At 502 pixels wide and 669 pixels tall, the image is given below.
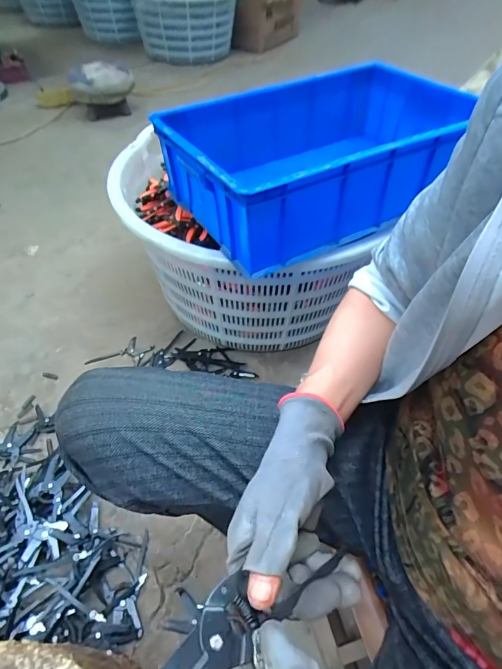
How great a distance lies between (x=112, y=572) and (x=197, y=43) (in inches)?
76.13

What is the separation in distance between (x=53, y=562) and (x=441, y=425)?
1.978 ft

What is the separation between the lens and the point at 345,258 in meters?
0.68

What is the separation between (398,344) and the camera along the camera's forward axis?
1.139ft

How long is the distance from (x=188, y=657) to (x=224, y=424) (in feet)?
0.61

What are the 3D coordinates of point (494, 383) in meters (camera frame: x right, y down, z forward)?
(0.135, 0.027, 0.224)

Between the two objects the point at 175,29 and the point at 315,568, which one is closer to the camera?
the point at 315,568

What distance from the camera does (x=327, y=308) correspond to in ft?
2.71

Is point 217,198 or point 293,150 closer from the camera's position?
point 217,198

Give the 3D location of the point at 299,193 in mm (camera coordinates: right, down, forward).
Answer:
(64, -187, 530)

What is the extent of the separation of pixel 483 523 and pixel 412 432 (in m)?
0.10

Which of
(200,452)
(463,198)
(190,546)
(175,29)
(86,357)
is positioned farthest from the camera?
(175,29)

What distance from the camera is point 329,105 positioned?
0.82m

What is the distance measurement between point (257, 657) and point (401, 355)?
240 millimetres

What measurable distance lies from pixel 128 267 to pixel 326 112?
62.9 cm

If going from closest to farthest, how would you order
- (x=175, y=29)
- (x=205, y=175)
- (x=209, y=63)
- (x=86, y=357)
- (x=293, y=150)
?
(x=205, y=175) → (x=293, y=150) → (x=86, y=357) → (x=175, y=29) → (x=209, y=63)

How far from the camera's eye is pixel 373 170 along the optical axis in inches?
22.69

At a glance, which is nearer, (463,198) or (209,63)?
(463,198)

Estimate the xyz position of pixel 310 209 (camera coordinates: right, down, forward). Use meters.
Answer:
(0.083, -0.175, 0.562)

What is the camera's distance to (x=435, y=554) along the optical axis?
11.90 inches

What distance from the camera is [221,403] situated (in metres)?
0.39

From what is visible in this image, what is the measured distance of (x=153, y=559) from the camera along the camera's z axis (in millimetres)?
635

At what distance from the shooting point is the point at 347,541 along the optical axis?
39.7 cm
